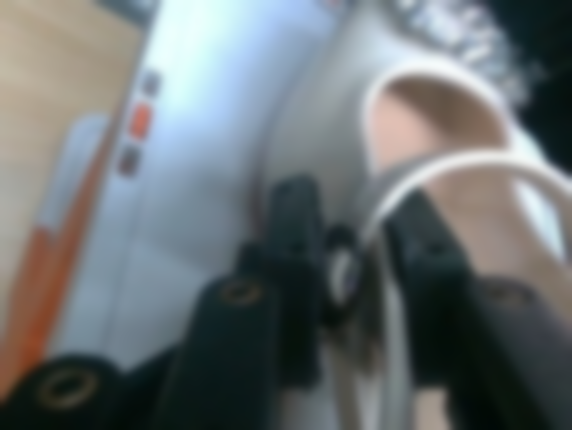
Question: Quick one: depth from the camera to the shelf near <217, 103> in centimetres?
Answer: Looks like 16.1 cm.

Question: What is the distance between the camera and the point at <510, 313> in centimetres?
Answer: It's about 6.7 cm away.

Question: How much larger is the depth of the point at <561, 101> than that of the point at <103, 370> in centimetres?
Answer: Close to 123.5 cm.

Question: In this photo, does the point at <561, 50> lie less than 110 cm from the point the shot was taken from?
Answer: No

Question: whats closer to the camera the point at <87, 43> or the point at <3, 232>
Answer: Looks like the point at <3, 232>.

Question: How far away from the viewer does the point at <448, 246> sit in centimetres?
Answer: The point at <448, 246> sits about 8.0 cm away.

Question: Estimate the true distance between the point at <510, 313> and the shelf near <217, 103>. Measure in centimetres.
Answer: About 12.0 cm.

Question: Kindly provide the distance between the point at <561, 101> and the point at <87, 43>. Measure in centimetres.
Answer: About 133.1 cm, straight-line.

